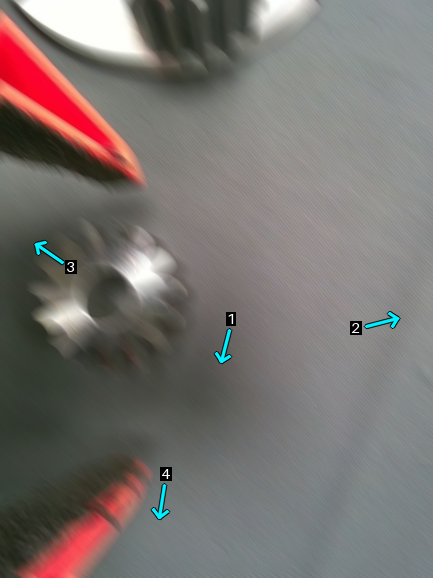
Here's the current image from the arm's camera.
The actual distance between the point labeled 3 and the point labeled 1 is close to 78 mm.
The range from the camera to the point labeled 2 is 116 mm.
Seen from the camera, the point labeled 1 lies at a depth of 120 mm.
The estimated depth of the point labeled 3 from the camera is 123 mm.
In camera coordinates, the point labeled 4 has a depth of 121 mm.
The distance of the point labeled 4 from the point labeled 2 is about 108 mm.
